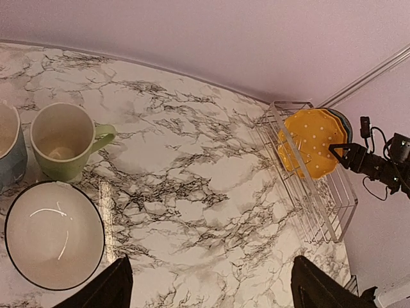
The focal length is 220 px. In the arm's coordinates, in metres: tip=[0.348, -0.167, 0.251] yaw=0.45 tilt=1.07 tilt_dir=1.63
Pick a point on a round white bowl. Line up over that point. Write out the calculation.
Round white bowl: at (54, 234)
Going straight down, the gripper lands at: (115, 265)
Gap right in the image: about -0.093 m
Gap up in the image: about 0.026 m
Image right, in the arm's axes = (cos(yaw), sin(yaw)) = (cos(0.45), sin(0.45)) = (0.900, 0.435)
Image up, in the arm's axes = (-sin(yaw), cos(yaw)) = (-0.435, 0.900)
Move = gap right * image right + gap up * image up = -0.093 * (0.900, 0.435) + 0.026 * (-0.435, 0.900) = (-0.095, -0.017) m
Goal = tip + move = (0.348, -0.167) + (-0.095, -0.017) = (0.253, -0.184) m
Length of the move = sqrt((-0.095)^2 + (-0.017)^2) = 0.097 m
Lined up before moving (within 0.02 m)? 0.097 >= 0.02, so no
